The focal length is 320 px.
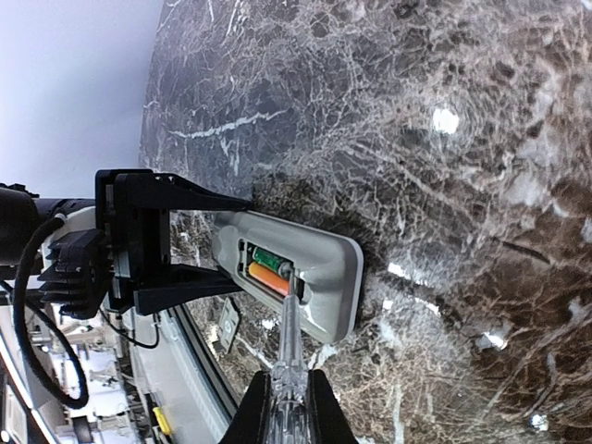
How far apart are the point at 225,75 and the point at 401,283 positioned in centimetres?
22.9

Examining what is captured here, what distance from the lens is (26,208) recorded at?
17.0cm

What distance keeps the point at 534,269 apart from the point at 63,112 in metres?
0.764

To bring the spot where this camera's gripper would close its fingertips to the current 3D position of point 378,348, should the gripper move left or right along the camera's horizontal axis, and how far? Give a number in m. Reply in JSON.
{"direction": "right", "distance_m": 0.041}

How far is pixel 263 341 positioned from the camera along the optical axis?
21.6 centimetres

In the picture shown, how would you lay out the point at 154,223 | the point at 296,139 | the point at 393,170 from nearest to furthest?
the point at 393,170, the point at 296,139, the point at 154,223

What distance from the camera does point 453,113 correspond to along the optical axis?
9.7 cm

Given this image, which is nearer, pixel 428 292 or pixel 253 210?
pixel 428 292

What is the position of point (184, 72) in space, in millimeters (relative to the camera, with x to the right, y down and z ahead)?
(-132, -193, 363)

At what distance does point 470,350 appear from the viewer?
0.309ft

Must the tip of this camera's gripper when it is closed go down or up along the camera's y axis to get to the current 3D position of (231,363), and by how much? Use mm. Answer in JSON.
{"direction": "down", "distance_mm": 78}

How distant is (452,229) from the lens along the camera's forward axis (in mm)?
102

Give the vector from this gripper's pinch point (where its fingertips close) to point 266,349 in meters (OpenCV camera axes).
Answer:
(-0.015, 0.038, 0.120)

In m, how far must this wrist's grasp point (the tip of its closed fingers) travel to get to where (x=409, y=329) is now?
0.055

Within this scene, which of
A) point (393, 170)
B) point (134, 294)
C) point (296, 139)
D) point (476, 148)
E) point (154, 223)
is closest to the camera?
point (476, 148)

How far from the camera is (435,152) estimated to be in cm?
10.6

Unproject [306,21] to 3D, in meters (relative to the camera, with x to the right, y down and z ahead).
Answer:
(0.011, -0.118, 0.161)

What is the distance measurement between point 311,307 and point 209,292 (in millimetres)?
94

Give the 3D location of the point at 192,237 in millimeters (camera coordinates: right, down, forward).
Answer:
(-103, 16, 337)

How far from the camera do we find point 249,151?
221 millimetres

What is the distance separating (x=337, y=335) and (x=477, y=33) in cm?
13.4

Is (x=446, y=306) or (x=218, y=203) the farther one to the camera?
(x=218, y=203)

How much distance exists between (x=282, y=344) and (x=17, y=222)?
191 millimetres

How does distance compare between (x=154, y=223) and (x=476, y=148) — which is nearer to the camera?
(x=476, y=148)

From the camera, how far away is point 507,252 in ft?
0.278

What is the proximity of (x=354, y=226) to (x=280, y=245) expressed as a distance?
40 millimetres

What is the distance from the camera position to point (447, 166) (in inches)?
4.01
